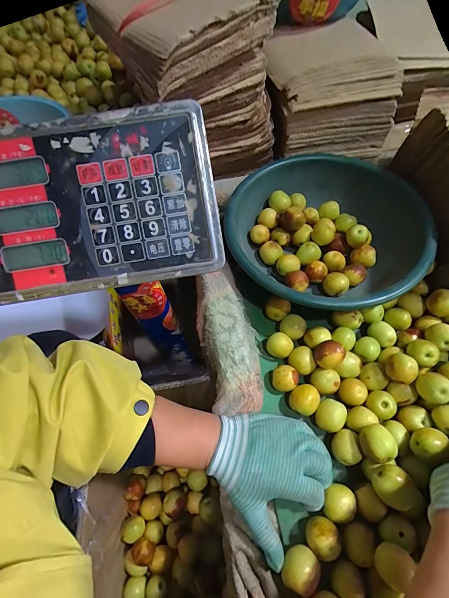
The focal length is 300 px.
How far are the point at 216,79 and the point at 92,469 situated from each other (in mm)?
466

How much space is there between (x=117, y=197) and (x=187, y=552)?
0.497m

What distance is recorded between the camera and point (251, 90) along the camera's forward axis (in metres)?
0.408

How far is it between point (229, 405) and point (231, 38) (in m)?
0.428

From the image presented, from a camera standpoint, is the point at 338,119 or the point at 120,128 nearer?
the point at 120,128

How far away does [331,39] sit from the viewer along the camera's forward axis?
1.501 feet

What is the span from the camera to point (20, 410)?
24.4 centimetres

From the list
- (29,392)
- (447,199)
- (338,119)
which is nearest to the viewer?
(29,392)

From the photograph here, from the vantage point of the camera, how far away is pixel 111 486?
45.4 cm

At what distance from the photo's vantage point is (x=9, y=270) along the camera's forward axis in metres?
0.280

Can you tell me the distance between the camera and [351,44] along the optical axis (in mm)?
452

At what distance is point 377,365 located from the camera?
379mm

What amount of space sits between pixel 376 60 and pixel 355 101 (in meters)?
0.068

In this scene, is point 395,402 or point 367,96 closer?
point 395,402

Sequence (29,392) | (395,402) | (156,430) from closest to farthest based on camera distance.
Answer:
(29,392) < (156,430) < (395,402)

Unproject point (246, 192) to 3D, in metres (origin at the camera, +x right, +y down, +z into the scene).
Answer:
(0.034, -0.164, 0.467)

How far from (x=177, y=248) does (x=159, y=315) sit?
0.212 m

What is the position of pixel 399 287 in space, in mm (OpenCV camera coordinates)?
(208, -14, 360)

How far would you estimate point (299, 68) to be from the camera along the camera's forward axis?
41.5cm

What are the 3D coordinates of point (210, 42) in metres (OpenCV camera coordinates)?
(-0.015, -0.289, 0.340)

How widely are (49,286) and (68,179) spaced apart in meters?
0.098

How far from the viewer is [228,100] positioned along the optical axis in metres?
0.414

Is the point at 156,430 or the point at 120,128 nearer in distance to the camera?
the point at 120,128
